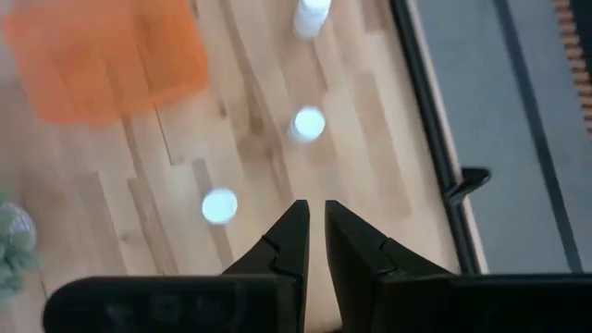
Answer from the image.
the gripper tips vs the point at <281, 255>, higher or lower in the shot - higher
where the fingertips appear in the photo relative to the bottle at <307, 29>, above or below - below
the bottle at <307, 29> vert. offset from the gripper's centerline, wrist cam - 3.4 in up
